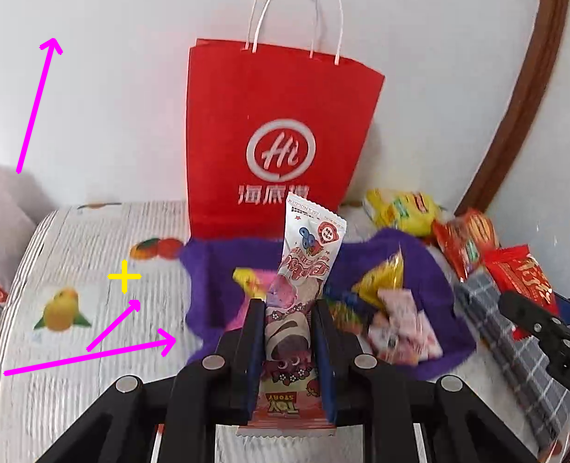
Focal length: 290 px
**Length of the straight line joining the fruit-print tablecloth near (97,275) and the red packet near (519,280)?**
44.9 centimeters

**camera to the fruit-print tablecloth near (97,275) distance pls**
32.0 centimeters

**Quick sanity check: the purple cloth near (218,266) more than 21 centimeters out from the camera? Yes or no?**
Yes

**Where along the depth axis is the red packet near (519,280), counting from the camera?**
14.6 centimeters

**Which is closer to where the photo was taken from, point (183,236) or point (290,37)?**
Point (290,37)

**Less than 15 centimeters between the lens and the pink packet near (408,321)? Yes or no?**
No

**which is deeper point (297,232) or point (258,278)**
Point (258,278)

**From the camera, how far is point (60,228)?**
36.3 centimeters

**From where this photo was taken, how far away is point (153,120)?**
36.7 centimeters

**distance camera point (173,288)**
33.5 centimeters

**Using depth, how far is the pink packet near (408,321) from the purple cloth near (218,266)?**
24.2 centimeters

